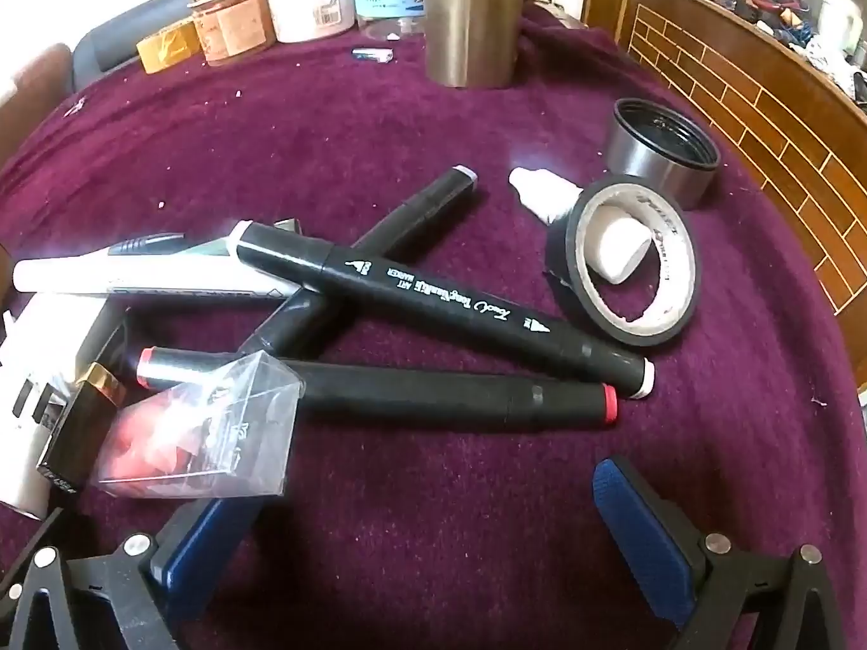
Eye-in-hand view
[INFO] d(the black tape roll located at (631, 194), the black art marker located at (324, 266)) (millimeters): 106
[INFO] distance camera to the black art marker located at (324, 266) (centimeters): 11.1
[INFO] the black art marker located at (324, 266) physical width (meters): 0.014
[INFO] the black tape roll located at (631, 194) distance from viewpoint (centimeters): 11.6
